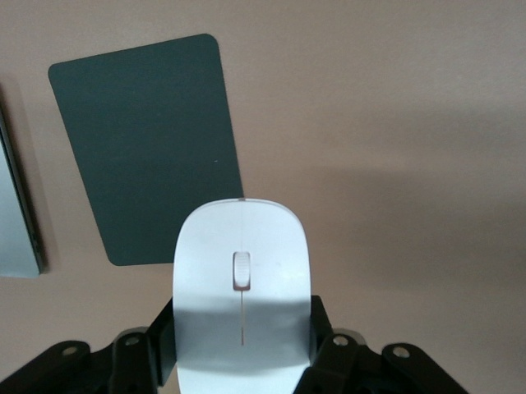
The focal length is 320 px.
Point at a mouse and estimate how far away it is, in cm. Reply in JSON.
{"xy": [242, 271], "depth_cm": 12.6}
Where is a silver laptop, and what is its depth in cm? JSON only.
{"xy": [20, 258], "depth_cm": 35.1}
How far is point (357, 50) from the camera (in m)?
0.255
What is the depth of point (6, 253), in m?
0.351
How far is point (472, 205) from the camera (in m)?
0.283
